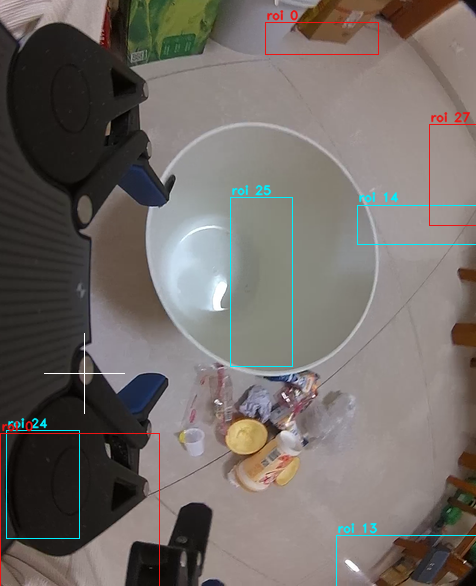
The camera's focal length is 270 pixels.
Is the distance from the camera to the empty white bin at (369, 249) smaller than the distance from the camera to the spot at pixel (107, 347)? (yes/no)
Yes.
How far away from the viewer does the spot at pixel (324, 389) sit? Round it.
55 centimetres.
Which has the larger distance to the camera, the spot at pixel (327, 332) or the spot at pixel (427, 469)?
The spot at pixel (427, 469).
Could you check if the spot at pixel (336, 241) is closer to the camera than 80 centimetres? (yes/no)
Yes.
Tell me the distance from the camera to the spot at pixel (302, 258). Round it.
37 centimetres.
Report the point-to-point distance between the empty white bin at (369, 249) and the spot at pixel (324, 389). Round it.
38 centimetres.
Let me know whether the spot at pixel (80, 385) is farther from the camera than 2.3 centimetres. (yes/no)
Yes.
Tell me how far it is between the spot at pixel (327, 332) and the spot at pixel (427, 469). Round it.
108 centimetres.
